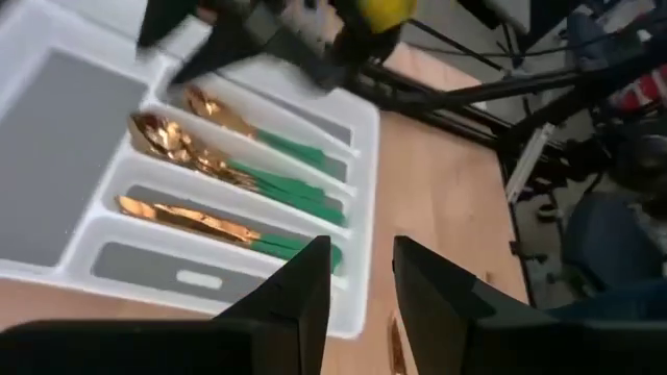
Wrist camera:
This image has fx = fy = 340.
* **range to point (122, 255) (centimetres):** 30
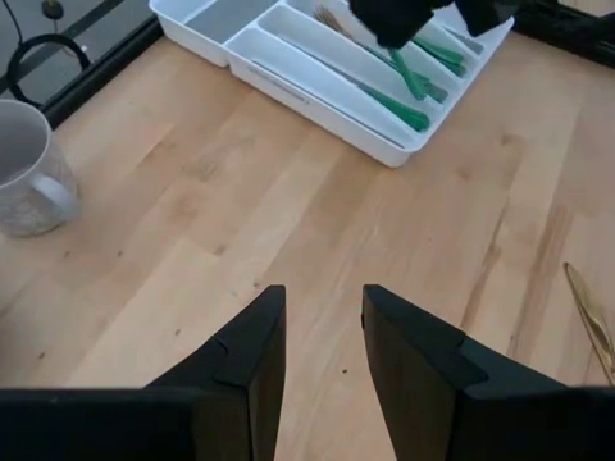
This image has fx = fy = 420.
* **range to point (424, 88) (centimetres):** 53
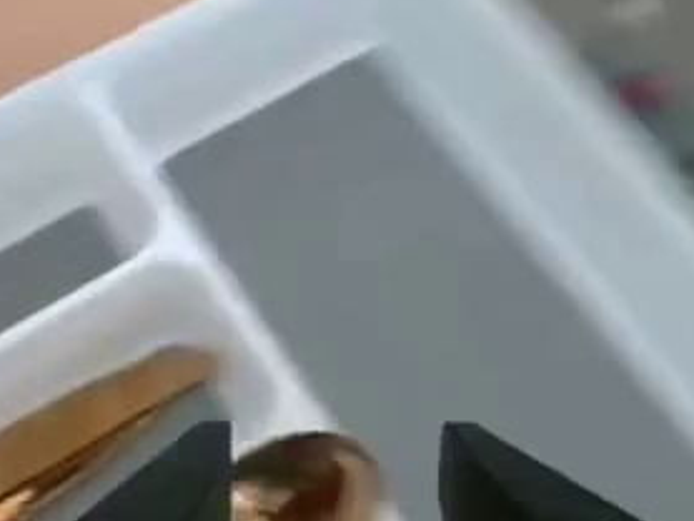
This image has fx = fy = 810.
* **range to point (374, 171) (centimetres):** 29
